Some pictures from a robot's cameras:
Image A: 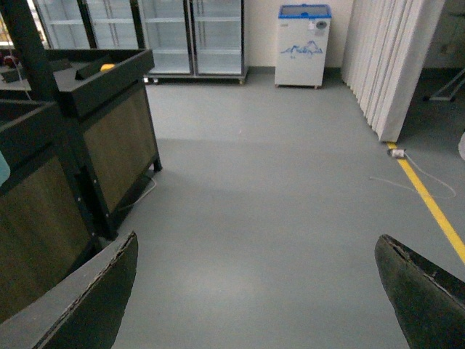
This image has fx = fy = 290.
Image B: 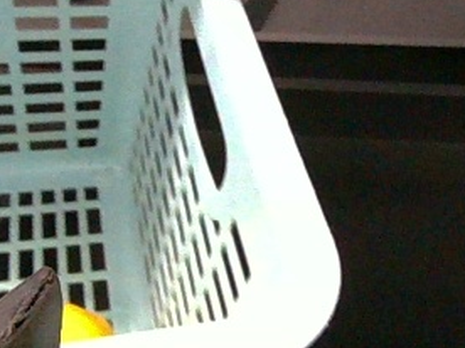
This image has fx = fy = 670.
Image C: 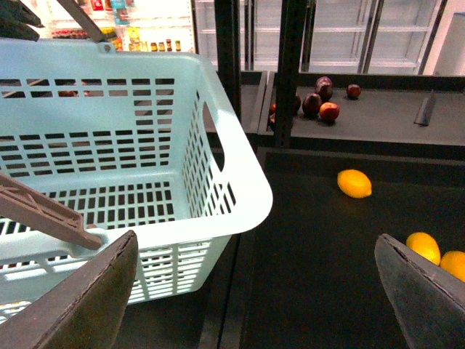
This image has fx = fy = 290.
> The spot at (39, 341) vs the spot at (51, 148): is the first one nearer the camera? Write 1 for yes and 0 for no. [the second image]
1
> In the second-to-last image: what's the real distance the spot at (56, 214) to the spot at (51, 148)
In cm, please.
4.8 centimeters
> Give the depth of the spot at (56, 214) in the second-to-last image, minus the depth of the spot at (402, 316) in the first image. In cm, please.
36.0 centimeters
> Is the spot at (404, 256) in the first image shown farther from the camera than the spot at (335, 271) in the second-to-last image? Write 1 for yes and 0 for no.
0
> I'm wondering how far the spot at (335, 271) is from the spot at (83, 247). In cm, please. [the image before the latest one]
26.3 centimeters
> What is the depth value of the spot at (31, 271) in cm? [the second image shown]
42.3 centimeters
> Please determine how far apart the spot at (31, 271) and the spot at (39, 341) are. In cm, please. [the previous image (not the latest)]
34.6 centimeters
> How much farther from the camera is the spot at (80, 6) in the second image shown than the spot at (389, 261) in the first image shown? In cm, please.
30.7 centimeters
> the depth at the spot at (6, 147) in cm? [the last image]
38.5 centimeters
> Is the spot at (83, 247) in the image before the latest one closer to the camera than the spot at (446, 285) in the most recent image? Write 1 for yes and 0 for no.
0
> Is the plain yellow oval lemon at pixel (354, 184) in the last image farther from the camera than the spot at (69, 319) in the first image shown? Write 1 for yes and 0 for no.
1
